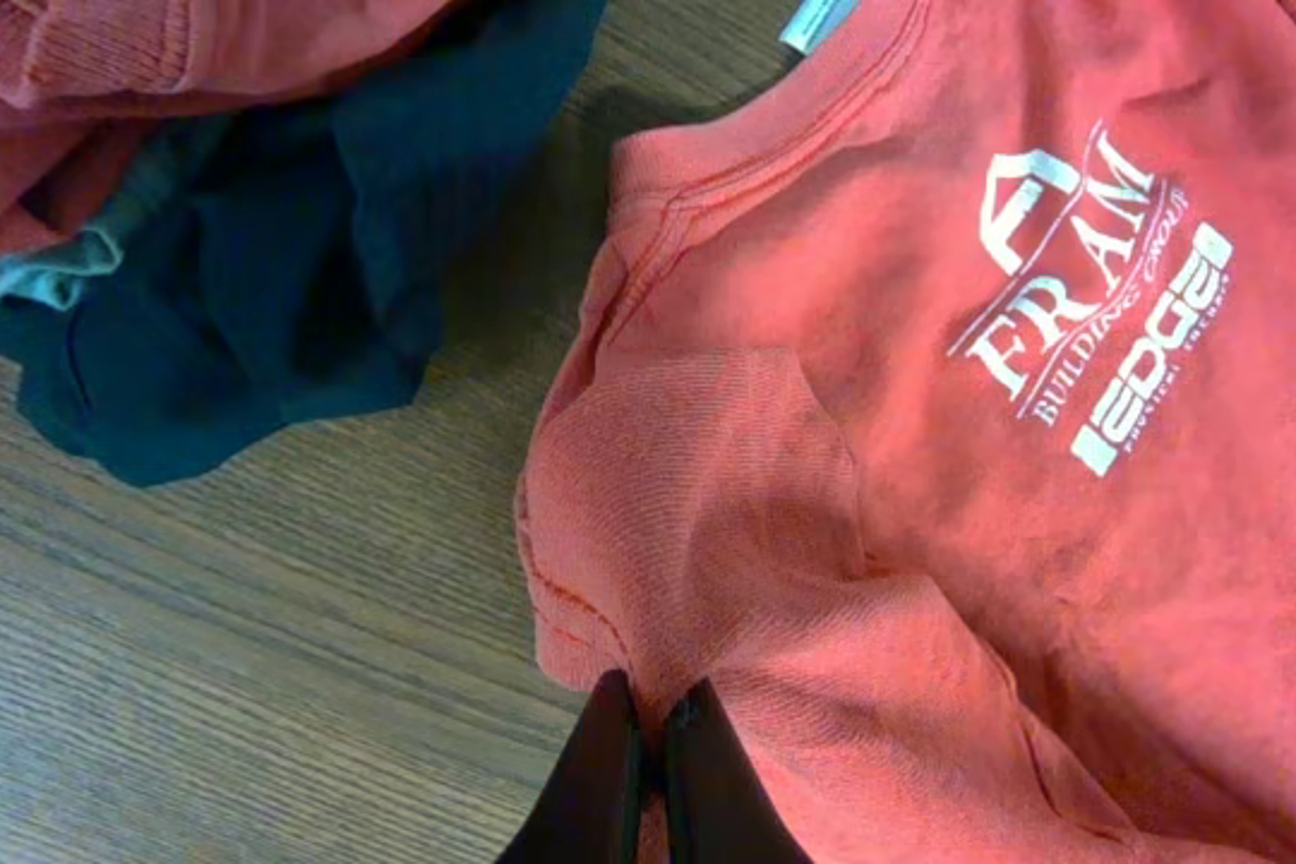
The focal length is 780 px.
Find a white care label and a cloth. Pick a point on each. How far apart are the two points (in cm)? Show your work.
White care label: pixel (807, 39), depth ≈ 23.9 cm
Cloth: pixel (258, 327), depth ≈ 14.1 cm
Offset across the image ≈ 15.6 cm
Depth offset = 23.9 − 14.1 = 9.8 cm
Distance = √(offset across the image² + depth offset²) = √(15.6² + 9.8²) = 18.4 cm
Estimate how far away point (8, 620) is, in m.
0.18
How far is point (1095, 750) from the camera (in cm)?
23.6
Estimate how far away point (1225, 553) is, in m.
0.25
